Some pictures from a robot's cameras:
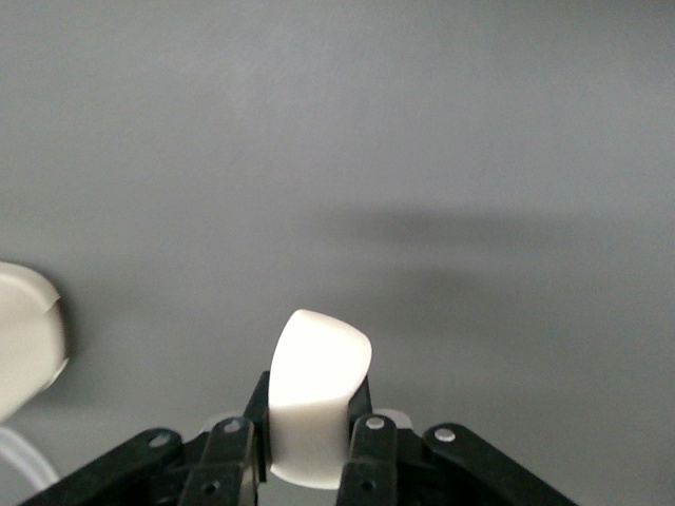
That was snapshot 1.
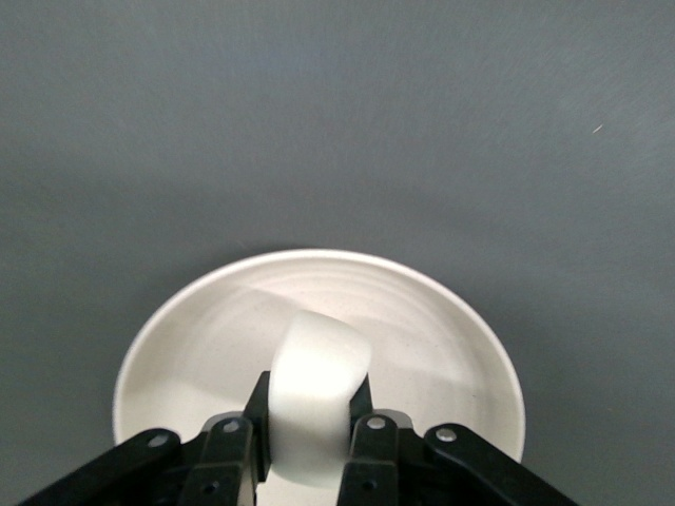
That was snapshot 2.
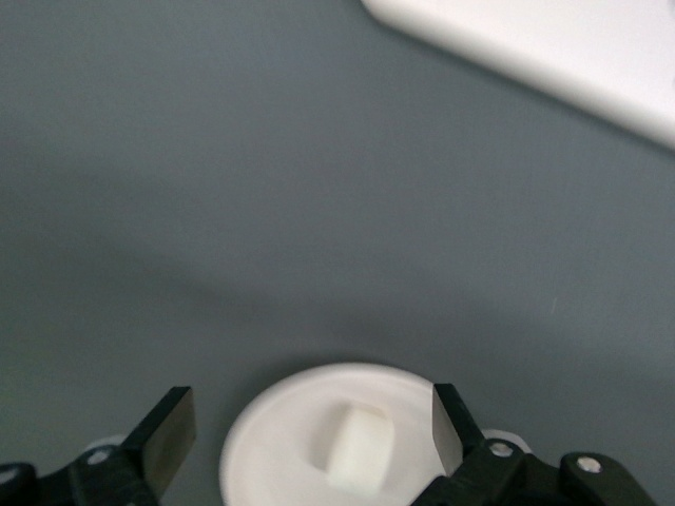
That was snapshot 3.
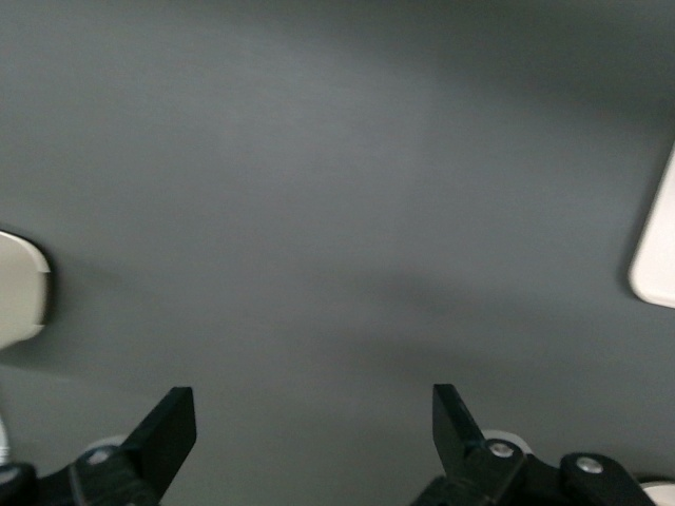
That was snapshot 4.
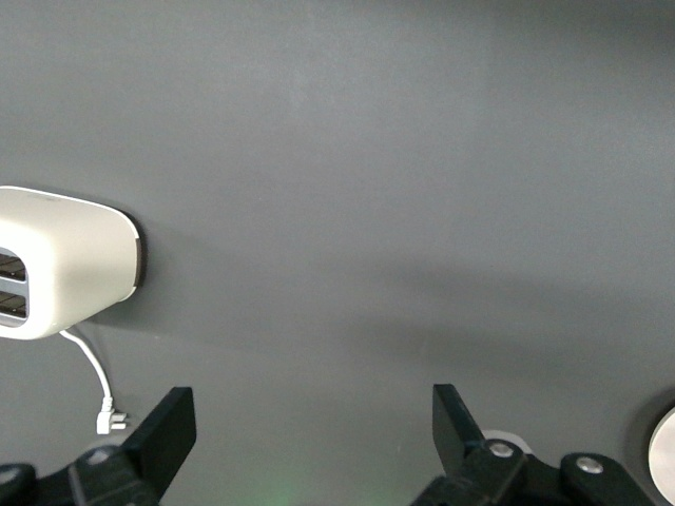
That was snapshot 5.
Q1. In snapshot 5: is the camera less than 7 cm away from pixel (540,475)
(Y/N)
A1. N

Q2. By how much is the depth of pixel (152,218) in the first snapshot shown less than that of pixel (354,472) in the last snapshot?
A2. 22.0 cm

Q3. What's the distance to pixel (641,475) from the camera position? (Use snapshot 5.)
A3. 56.5 cm

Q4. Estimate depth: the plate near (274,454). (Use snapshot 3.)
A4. 31.7 cm

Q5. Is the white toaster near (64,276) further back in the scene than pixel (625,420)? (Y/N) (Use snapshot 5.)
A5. N

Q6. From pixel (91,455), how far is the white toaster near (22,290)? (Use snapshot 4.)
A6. 46.5 cm

